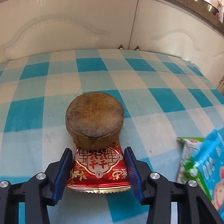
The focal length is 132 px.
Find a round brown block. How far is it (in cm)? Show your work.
Location: (94, 119)
Edge pixels: (65, 120), (123, 120)
Apparent size = 123 − 65 = 58 px
Real size ≈ 5.1 cm
Distance = focal length × real size ÷ apparent size = 132 × 5.1 ÷ 58 = 11.6 cm
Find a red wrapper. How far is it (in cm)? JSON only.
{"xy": [99, 168], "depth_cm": 10.0}
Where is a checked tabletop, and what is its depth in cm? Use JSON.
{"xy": [31, 115], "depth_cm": 15.8}
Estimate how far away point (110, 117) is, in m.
0.114
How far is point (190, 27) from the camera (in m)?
0.277
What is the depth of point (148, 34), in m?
0.295
